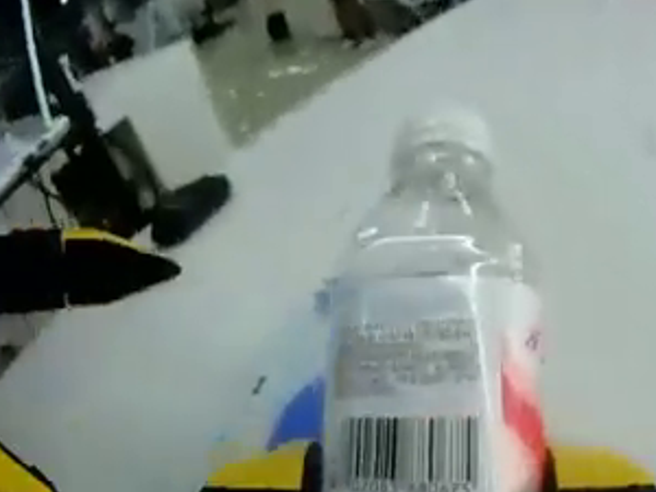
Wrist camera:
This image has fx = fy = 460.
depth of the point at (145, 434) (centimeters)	27.1
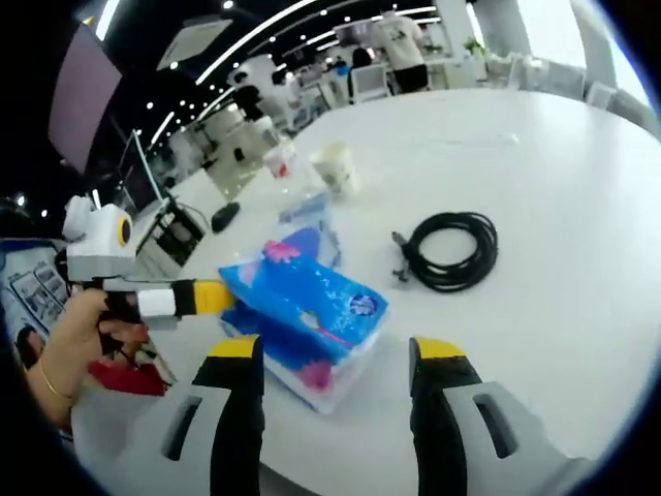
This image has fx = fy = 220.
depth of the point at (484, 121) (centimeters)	38.6
